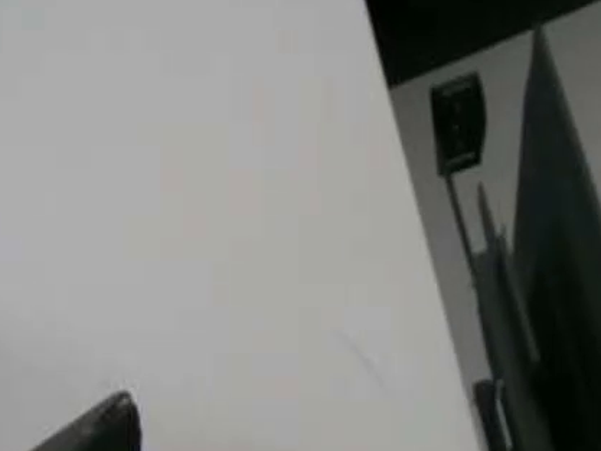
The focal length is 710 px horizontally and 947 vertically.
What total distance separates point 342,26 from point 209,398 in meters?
0.51

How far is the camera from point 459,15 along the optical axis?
345.2cm

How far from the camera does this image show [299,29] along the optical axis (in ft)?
3.99

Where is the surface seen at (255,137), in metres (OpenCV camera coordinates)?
(-0.067, -0.104, 1.162)

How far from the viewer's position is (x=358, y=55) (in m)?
1.17

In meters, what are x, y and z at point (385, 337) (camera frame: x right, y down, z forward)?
(0.125, 0.122, 0.995)

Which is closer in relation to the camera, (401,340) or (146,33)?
(401,340)

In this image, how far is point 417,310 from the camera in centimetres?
99.9

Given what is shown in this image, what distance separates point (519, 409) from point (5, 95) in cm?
97.3

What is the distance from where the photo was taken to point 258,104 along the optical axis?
46.55 inches

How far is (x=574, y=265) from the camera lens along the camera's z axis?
3.144 ft

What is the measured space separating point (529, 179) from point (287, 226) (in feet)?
1.25

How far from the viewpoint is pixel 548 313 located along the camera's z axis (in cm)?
105.3

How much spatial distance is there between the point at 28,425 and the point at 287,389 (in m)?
0.40

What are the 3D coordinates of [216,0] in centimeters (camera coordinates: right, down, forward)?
(-14.0, -29.0, 127.4)

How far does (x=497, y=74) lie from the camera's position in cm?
347.3

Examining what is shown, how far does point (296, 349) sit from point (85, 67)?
0.56 m

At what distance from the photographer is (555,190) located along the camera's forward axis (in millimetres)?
994

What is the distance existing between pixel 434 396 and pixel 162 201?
19.73 inches
